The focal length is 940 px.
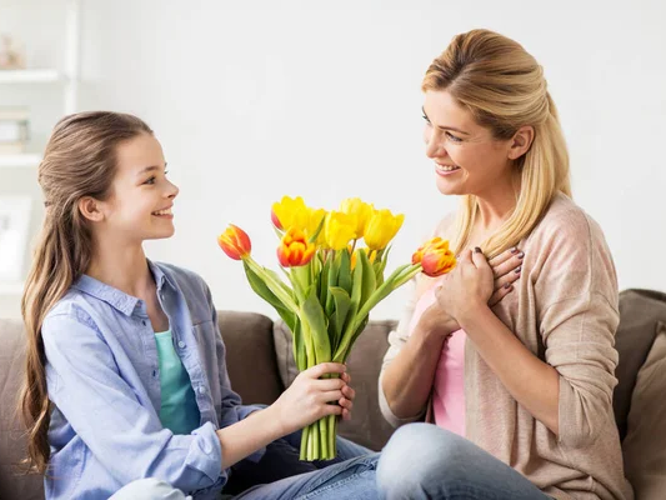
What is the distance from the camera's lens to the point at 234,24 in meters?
3.71

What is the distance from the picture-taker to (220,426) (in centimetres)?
190

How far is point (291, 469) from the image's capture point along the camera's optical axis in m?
1.96

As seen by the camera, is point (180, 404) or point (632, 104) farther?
point (632, 104)

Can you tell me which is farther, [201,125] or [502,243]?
[201,125]

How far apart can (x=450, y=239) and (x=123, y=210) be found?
27.5 inches

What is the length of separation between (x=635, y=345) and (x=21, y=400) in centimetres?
137

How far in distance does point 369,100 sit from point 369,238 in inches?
85.4

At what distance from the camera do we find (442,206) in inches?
140

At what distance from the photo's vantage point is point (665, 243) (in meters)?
3.37

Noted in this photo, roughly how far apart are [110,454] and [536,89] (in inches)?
40.4

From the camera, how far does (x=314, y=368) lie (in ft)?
5.09

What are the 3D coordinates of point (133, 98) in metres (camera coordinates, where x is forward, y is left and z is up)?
(3.79, 0.81, 0.62)

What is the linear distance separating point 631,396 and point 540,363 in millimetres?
595

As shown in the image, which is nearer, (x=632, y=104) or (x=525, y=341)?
(x=525, y=341)

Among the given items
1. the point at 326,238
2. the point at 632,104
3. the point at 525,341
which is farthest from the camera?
the point at 632,104

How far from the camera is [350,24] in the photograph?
361 cm

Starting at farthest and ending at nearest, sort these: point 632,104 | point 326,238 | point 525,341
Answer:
point 632,104 → point 525,341 → point 326,238

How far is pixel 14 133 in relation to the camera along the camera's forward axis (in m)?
3.69

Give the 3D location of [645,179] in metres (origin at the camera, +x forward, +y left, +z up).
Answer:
(3.37, -1.13, 0.25)

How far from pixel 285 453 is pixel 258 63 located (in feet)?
6.85

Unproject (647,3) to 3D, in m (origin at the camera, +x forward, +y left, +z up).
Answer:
(3.34, -1.13, 0.88)

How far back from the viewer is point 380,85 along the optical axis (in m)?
3.59
